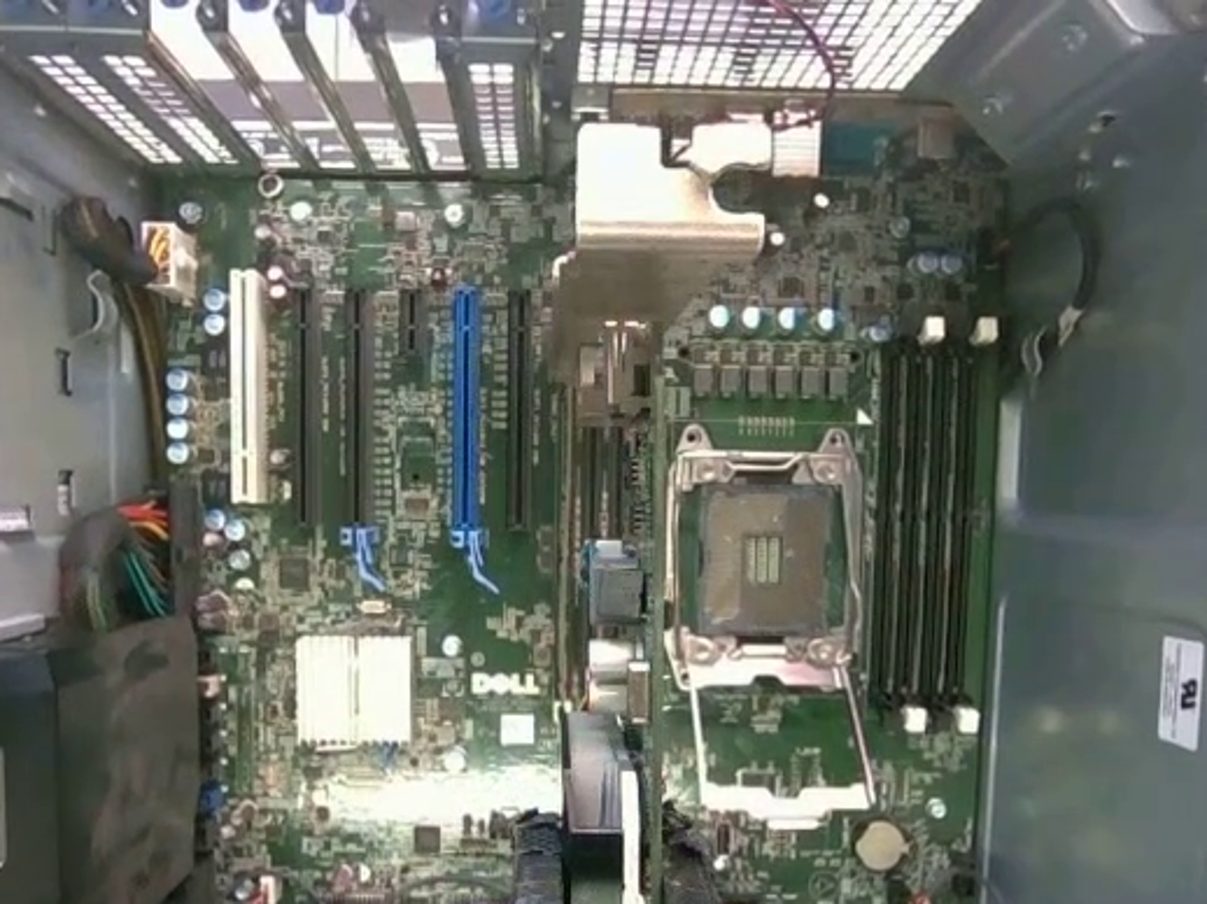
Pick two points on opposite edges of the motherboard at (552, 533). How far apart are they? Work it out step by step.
True size ≈ 30.2 cm
Edge pixels: (204, 546), (984, 519)
Size in pixels = √((984 − 204)² + (546 − 519)²) = 780 px
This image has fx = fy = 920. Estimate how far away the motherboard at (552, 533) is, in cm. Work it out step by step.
Distance = focal length × true size ÷ size in pixels = 920 × 30.2 ÷ 780 = 35.6 cm
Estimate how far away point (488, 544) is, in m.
0.354
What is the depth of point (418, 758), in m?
0.361
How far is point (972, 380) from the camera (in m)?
0.350
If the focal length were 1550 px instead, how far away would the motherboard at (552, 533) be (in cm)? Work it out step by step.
Distance = focal length × true size ÷ size in pixels = 1550 × 30.2 ÷ 780 = 60.0 cm
